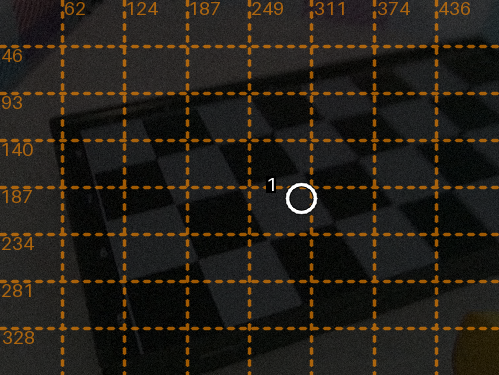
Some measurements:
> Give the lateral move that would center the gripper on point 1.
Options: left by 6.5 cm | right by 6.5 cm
right by 6.5 cm
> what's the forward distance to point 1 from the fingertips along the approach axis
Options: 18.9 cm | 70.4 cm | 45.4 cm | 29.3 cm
18.9 cm
